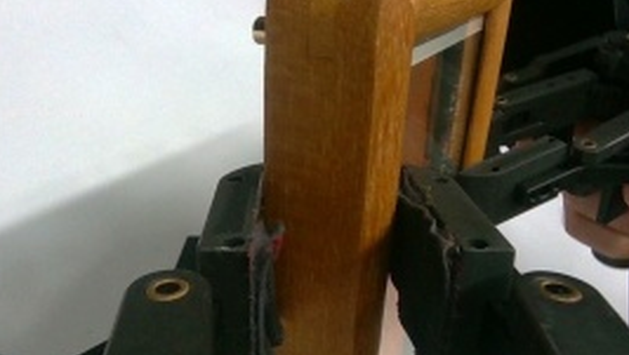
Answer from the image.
* **the spot at [484, 278]-the spot at [488, 125] closer to camera:** the spot at [484, 278]
* **the spot at [60, 139]-the spot at [415, 15] closer to camera:** the spot at [415, 15]
* **measured depth of the spot at [262, 290]:** 3 in
